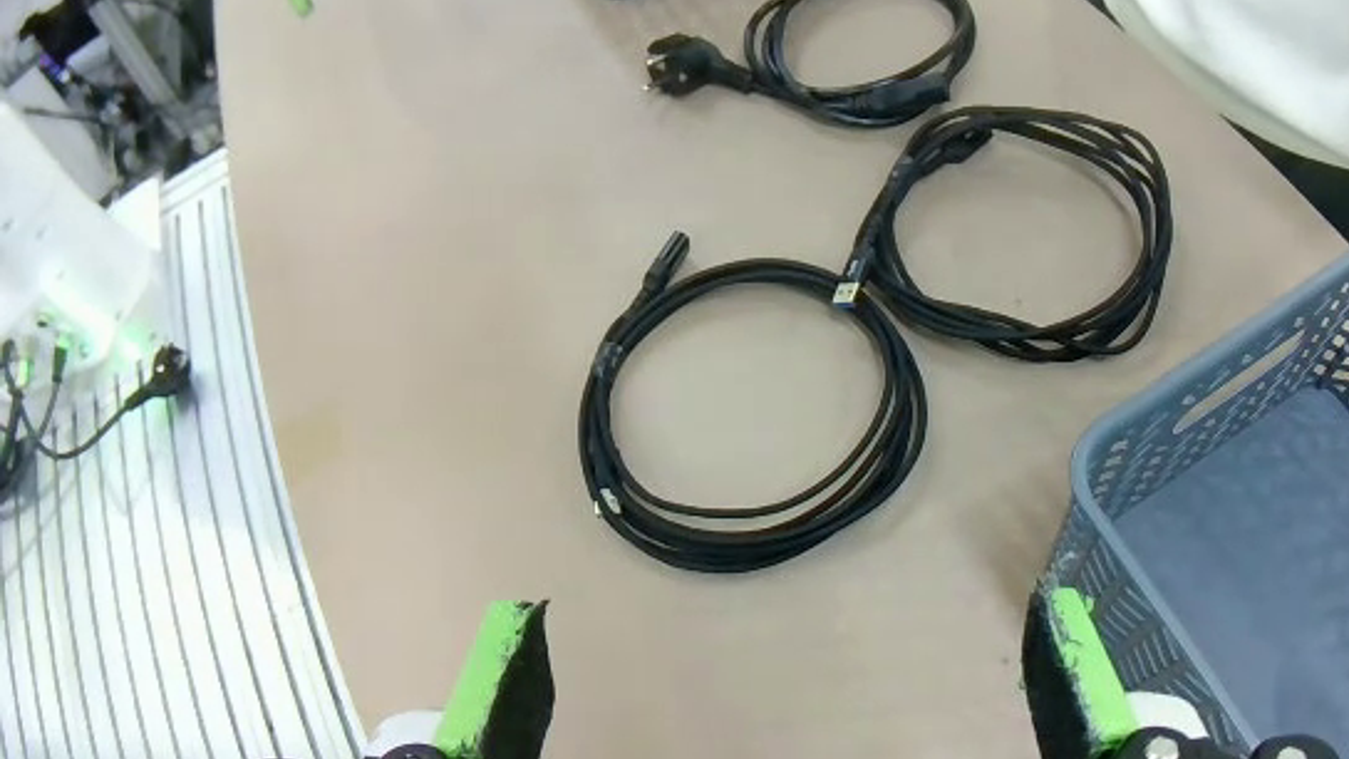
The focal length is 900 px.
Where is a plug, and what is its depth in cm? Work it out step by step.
Position in the image: (680, 63)
Endpoints: (648, 65), (740, 65)
Size in pixels = 740 − 648 = 92 px
Real size ≈ 5.8 cm
Depth = focal length × real size / size in pixels = 900 × 5.8 / 92 = 56.7 cm
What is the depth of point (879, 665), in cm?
37.4
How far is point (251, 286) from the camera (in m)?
0.509
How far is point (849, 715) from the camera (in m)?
0.365
